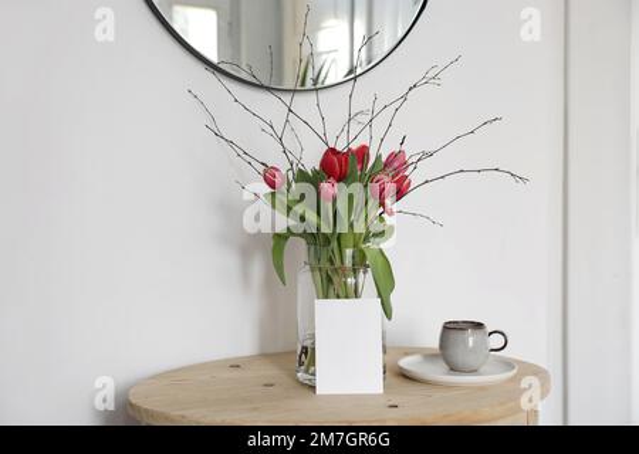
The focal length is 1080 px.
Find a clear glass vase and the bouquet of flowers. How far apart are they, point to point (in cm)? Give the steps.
Clear glass vase: pixel (325, 285), depth ≈ 165.6 cm
Bouquet of flowers: pixel (340, 180), depth ≈ 164.5 cm
Offset across the image ≈ 16.3 cm
Depth offset = 165.6 - 164.5 = 1.1 cm
Distance = sqrt(offset across the image^2 + depth offset^2) = sqrt(16.3^2 + 1.1^2) = 16.3 cm
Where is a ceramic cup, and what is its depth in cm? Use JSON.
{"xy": [467, 345], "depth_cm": 166.4}
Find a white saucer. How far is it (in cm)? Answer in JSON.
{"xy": [450, 378], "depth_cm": 163.0}
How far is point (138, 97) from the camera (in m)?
1.757
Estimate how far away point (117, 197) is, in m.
1.740
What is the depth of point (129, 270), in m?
1.749
